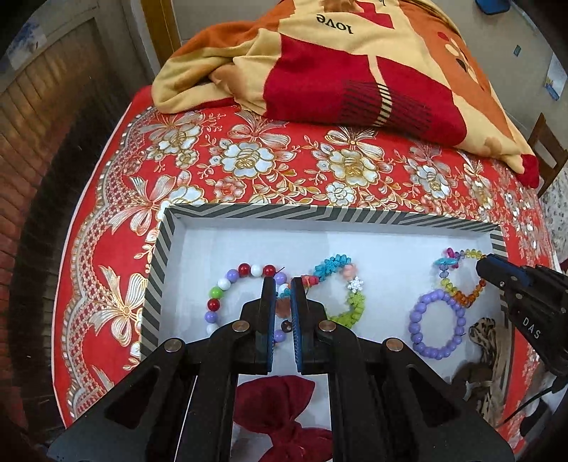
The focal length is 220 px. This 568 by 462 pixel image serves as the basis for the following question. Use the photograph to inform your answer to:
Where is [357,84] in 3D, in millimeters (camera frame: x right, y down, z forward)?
(86, -168, 195)

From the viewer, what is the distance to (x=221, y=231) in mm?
173

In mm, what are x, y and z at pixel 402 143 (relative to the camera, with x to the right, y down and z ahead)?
(152, -113, 229)

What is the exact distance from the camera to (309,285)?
0.512 ft

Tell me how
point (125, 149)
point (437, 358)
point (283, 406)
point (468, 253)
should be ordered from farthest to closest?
1. point (125, 149)
2. point (468, 253)
3. point (437, 358)
4. point (283, 406)

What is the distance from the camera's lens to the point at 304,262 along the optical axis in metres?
0.167

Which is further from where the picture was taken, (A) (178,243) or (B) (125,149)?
(B) (125,149)

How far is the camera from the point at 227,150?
0.211 metres

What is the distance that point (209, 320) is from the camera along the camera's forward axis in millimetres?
141

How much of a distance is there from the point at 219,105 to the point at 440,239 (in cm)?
30.0

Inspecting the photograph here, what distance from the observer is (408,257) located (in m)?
0.170

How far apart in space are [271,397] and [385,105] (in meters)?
0.287

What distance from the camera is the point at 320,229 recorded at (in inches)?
6.78

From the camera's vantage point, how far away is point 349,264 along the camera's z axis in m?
0.163

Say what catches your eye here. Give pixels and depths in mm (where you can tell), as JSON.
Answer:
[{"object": "purple bead bracelet", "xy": [438, 351]}, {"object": "wooden chair", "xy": [547, 141]}, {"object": "red bow", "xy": [280, 401], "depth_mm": 112}, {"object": "crystal bracelet", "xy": [461, 301]}, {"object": "multicoloured round-bead bracelet", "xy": [227, 280]}, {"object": "leopard-print scrunchie", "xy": [482, 330]}]

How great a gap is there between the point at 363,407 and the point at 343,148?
22.8 centimetres

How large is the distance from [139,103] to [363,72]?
335 millimetres

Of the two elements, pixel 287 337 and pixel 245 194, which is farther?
pixel 245 194
